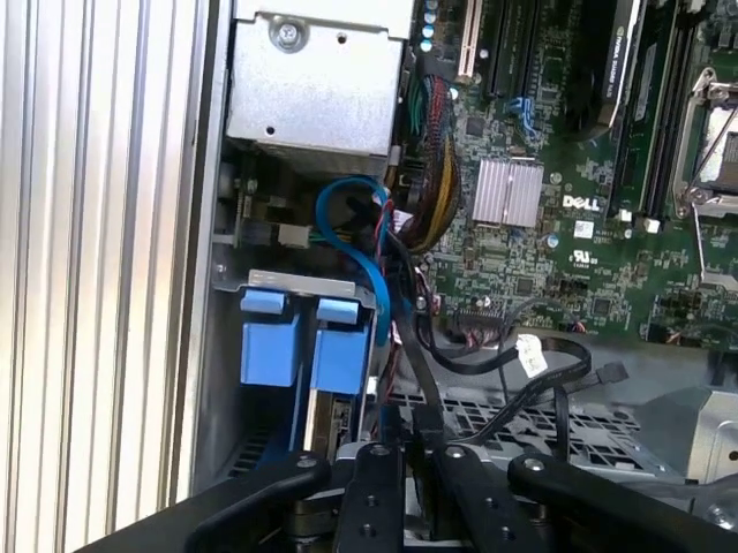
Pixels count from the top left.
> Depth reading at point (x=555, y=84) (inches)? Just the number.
12.1
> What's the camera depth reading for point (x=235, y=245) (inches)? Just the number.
7.8
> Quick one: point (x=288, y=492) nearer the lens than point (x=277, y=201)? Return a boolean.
True
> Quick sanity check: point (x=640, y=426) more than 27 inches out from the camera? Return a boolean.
False
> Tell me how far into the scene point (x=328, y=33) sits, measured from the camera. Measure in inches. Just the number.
6.6
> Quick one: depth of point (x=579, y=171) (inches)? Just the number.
12.3
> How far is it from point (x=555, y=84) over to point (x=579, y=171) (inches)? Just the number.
2.4
